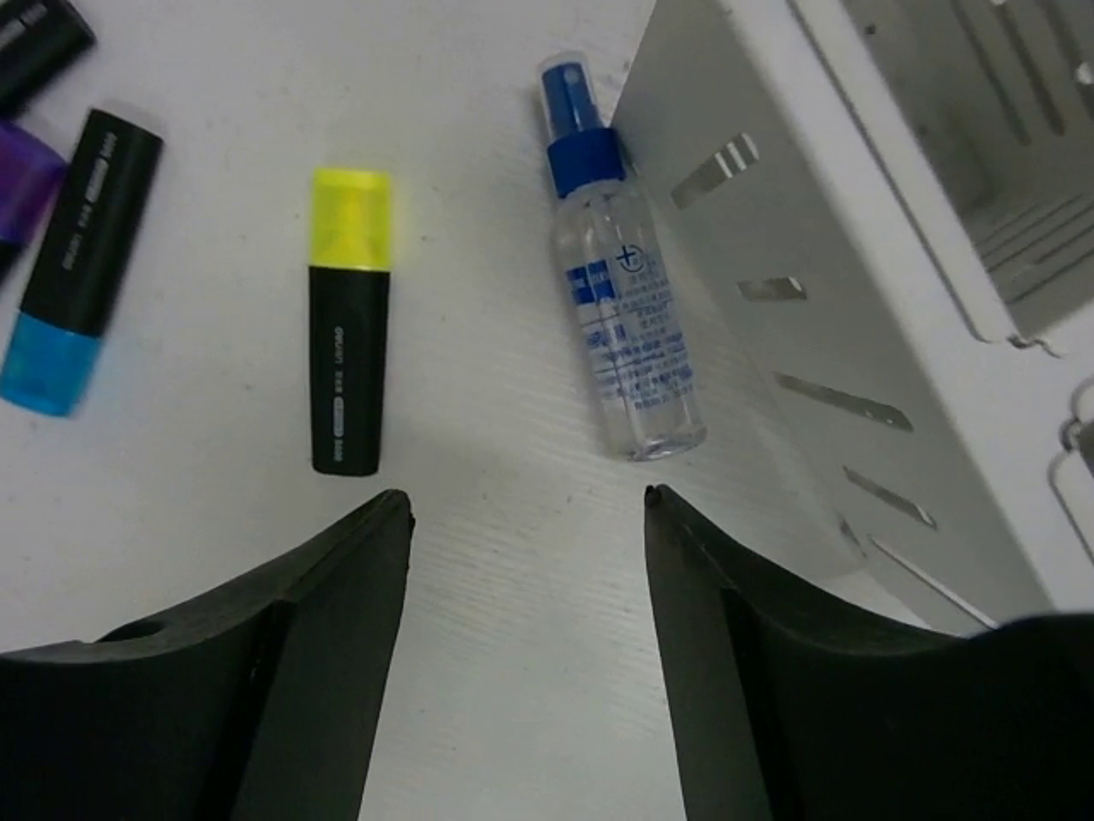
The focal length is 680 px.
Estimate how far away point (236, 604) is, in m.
0.084
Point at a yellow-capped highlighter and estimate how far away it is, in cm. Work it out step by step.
Pixel: (351, 209)
Edge pixels: (350, 170), (350, 474)
Apparent size = 474 - 170 = 304 px
Actual size ≈ 10.2 cm
Distance = focal length · actual size / apparent size = 680 · 10.2 / 304 = 22.8 cm
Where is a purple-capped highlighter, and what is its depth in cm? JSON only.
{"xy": [31, 170], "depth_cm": 21.7}
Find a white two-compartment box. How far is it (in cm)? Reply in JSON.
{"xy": [867, 170], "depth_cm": 11.0}
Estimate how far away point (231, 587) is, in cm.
9.1
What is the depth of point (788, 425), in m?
0.244
